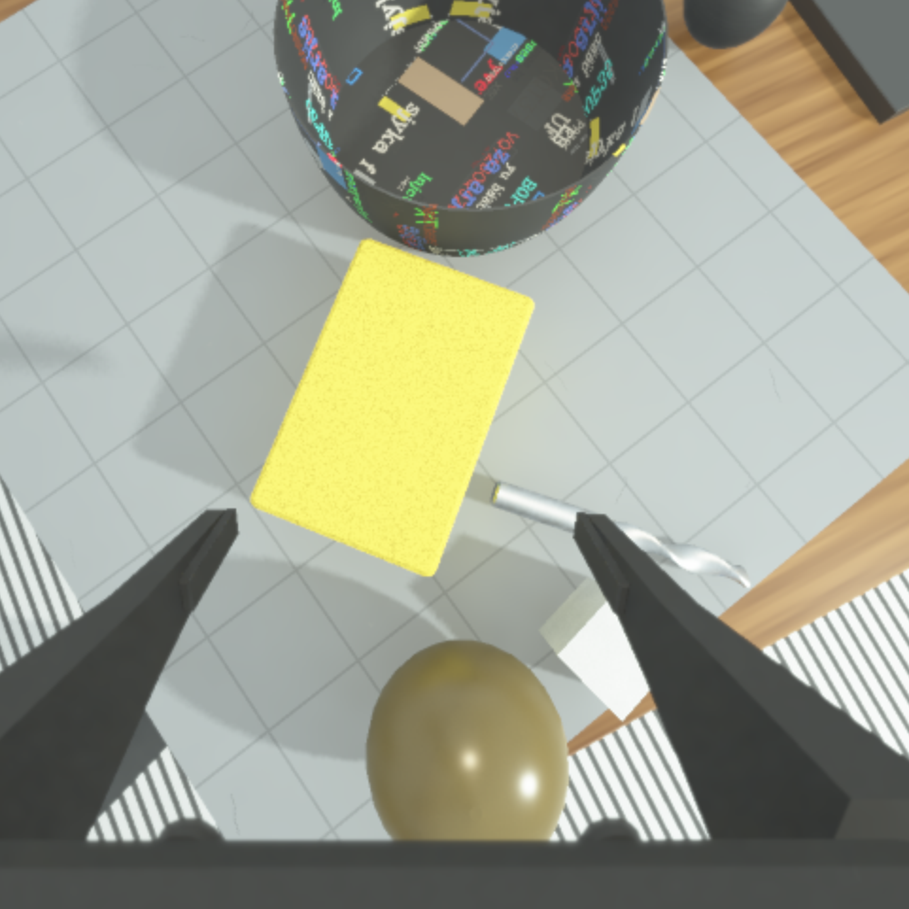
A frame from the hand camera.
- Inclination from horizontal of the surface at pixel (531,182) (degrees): 0
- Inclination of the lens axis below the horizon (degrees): 85
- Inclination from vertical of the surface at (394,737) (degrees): 37
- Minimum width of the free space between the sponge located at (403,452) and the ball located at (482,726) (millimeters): 24
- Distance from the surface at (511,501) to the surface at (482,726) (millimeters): 81
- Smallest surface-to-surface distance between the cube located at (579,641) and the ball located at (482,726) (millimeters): 10
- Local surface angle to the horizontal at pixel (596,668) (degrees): 0
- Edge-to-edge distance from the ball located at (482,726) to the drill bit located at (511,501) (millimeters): 50
